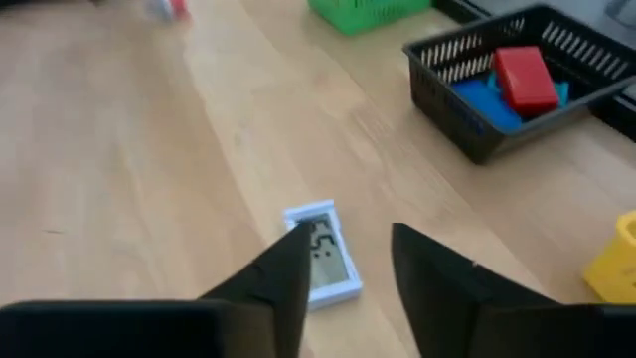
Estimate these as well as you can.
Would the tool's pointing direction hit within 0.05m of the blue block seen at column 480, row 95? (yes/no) No.
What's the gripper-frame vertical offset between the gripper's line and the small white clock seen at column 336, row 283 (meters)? Down by 0.065m.
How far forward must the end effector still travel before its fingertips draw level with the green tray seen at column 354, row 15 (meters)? About 0.295m.
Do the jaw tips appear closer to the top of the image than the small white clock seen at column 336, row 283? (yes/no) Yes.
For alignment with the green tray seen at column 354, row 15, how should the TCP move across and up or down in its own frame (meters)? Right by 0.027m / up by 0.101m.
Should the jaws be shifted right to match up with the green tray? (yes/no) Yes.
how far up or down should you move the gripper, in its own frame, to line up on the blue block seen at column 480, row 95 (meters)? Up by 0.027m.
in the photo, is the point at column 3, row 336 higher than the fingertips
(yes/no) No.
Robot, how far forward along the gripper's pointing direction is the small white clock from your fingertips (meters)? About 0.057m.
